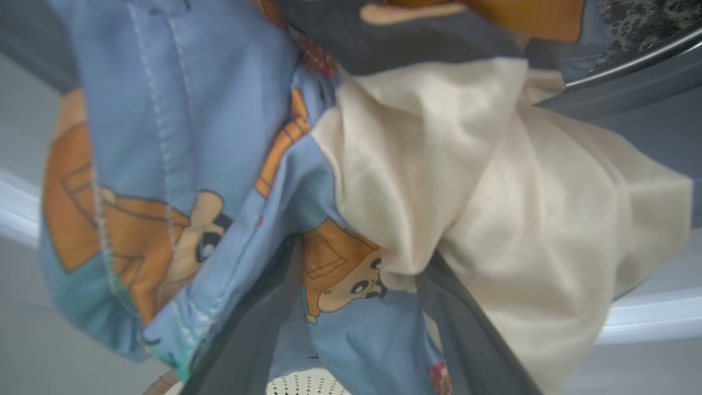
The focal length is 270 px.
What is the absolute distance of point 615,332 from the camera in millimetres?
127

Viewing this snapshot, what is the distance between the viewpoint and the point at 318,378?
0.774ft

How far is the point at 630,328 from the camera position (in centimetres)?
12.4
